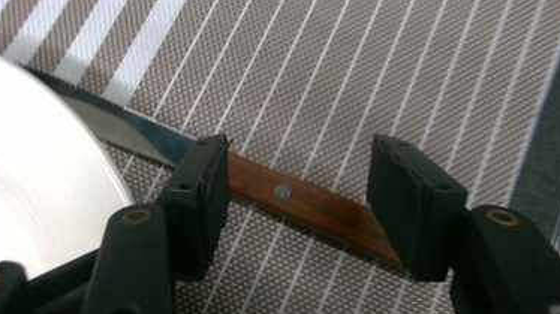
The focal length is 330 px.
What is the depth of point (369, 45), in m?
0.139
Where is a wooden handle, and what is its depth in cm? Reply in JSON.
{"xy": [340, 219], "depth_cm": 12.1}
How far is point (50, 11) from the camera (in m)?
0.136
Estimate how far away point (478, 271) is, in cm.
6.1
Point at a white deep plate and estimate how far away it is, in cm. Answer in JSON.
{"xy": [44, 190], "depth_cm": 9.4}
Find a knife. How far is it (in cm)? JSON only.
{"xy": [315, 208], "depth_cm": 12.1}
